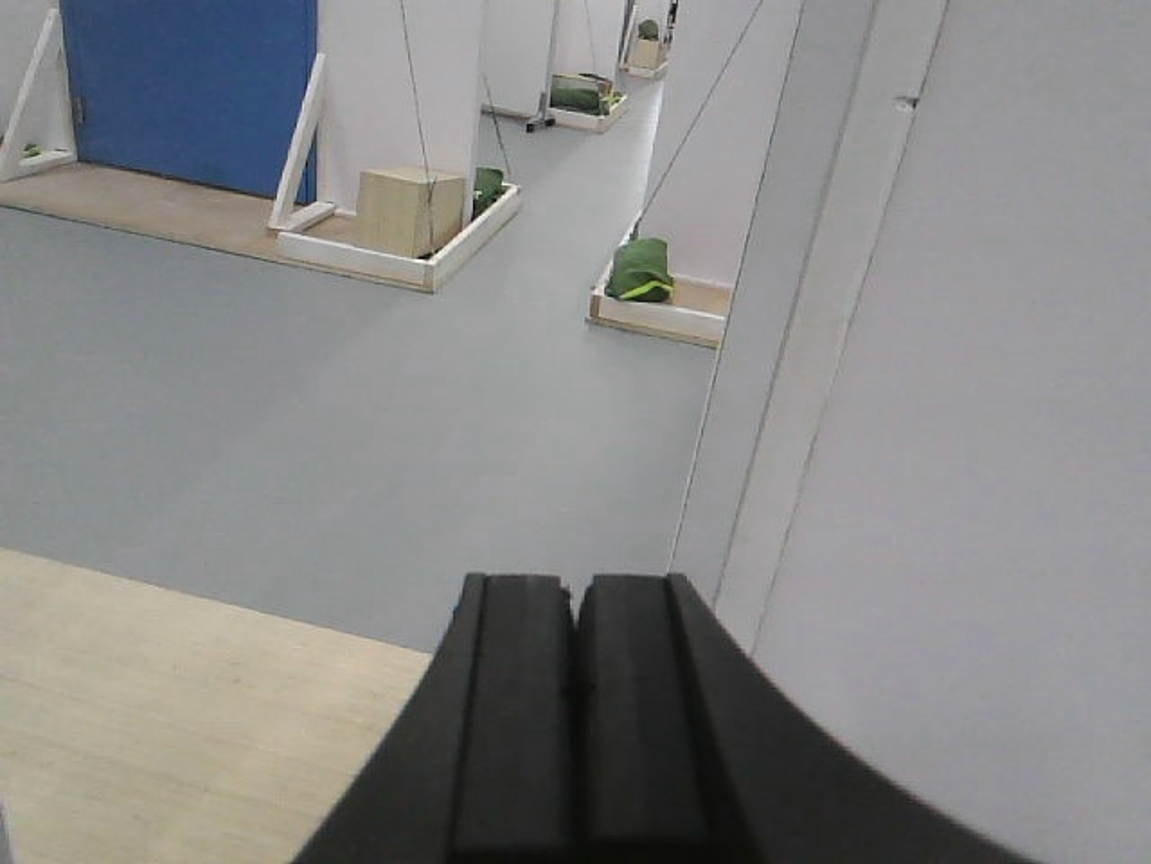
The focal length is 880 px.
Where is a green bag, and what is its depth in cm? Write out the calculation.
Pixel: (641, 278)
Opposite edges: (612, 270), (668, 270)
Size in the image = 668 - 612 = 56 px
Real size ≈ 18.7 cm
Depth = focal length * real size / size in the image = 880 * 18.7 / 56 = 293.9 cm
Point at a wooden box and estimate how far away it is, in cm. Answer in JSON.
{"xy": [392, 224], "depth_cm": 290.9}
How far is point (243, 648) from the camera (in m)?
1.403
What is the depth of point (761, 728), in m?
0.080
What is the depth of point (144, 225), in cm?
305.6
